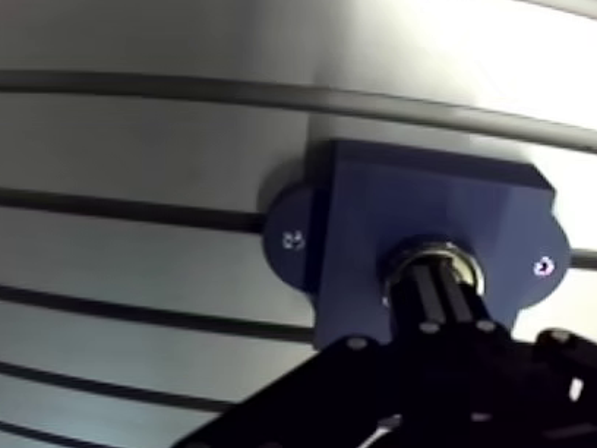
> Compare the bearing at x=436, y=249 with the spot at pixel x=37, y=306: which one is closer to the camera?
Going with the bearing at x=436, y=249.
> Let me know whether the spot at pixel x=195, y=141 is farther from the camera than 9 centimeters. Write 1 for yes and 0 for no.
1
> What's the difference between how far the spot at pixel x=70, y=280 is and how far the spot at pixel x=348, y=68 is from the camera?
It's 4.7 centimeters deeper.
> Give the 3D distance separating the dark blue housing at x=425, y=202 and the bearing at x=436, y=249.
approx 1.6 centimeters
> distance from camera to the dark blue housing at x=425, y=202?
Somewhere near 17.7 centimeters.
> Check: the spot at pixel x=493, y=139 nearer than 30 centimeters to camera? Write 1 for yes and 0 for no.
1
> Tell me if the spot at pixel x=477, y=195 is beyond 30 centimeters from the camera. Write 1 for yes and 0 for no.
0
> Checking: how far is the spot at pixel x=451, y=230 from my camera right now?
Around 18.1 centimeters.
